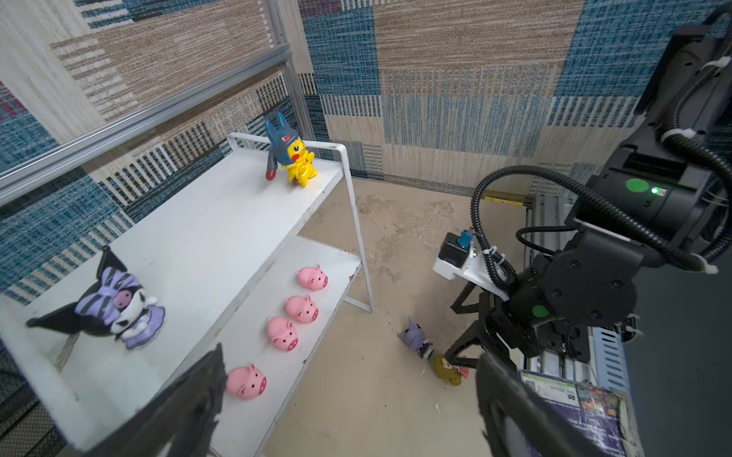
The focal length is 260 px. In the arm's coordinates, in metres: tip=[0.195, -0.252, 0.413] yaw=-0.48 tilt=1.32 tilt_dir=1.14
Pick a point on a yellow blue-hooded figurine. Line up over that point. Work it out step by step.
Yellow blue-hooded figurine: at (288, 151)
Going straight down, the gripper lands at: (372, 419)
Offset right in the image ≈ -0.067 m
Offset up in the image ≈ 0.210 m
Image right, in the arm's axes = (cos(yaw), sin(yaw)) = (cos(-0.48), sin(-0.48)) = (0.887, -0.462)
Image up, in the arm's axes = (-sin(yaw), cos(yaw)) = (0.462, 0.887)
Move = offset right * image right + offset up * image up = -0.067 * (0.887, -0.462) + 0.210 * (0.462, 0.887) = (0.038, 0.217) m
Goal = tip + move = (0.195, -0.252) + (0.038, 0.217) = (0.233, -0.035) m
Length of the move = sqrt(0.038^2 + 0.217^2) = 0.220 m
Already lined up (within 0.02 m)? 0.220 >= 0.02, so no
